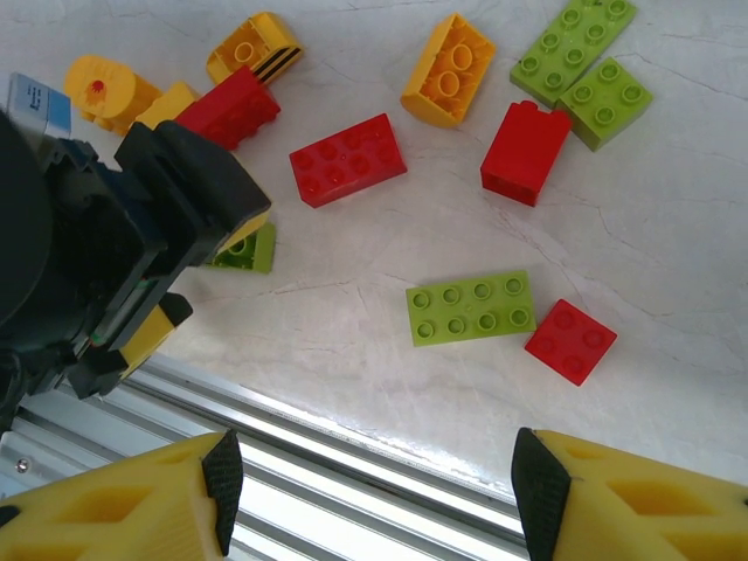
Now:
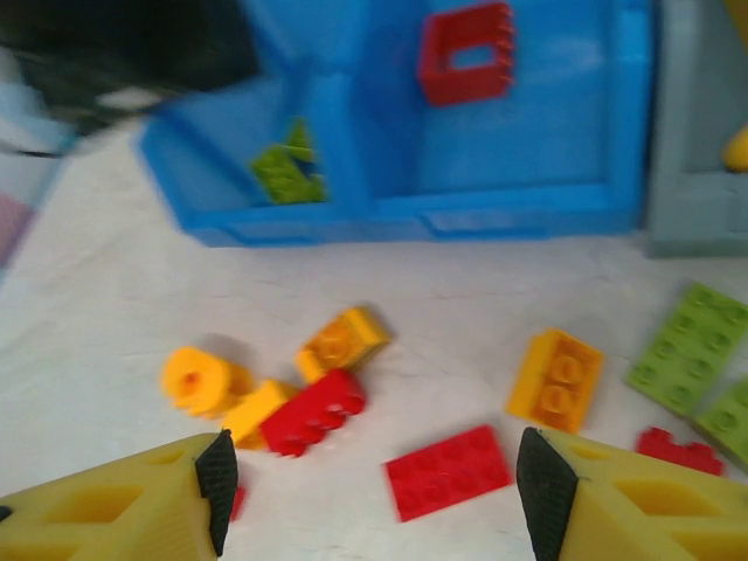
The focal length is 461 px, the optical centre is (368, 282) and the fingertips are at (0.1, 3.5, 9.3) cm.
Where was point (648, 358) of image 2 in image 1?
[533, 50]
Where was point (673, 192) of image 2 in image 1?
out of view
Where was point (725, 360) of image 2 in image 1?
[597, 49]
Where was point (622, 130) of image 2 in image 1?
out of view
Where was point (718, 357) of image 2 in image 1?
[592, 47]
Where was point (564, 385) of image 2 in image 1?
[457, 73]
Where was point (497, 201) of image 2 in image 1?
out of view
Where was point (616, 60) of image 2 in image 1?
out of view
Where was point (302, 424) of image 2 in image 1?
[214, 120]
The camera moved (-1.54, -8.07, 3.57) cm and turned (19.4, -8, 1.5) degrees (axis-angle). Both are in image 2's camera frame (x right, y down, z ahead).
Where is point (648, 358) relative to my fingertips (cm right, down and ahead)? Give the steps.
In image 1: (533, 50)
Lens distortion: small
Without the rotation = (533, 50) rotated by (-19.4, 8, -1.5) degrees = (584, 211)
Shift in y = 211 − 358 = -147 px
Pixels from centre = 211 − 282 = -71 px
Depth = (focal length × move down − pixels from centre × move ahead) / shift = (461 × (-8.07) − (-71) × 3.57) / (-147) = (-3720.27 − (-253.47)) / (-147) = -3466.8 / (-147) = 23.6 cm
Right of the camera ≈ 14.5 cm
Down from the camera ≈ 3.9 cm
From the fingertips = (right, down, depth) − fingertips = (14.5, 3.9, 23.6) − (0.1, 3.5, 9.3) = (14.4, 0.4, 14.3) cm
Would closing now pinch that exact spot? no
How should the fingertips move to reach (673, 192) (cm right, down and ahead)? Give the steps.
In image 1: out of view, so can't triangulate
Depth ≈ 20.3 cm
Right of the camera ≈ 13.6 cm
Down from the camera ≈ -4.0 cm
From the fingertips = (right, down, depth) − fingertips = (13.6, -4.0, 20.3) − (0.1, 3.5, 9.3) = (13.5, -7.5, 11.0) cm
Would closing now pinch that exact spot? no
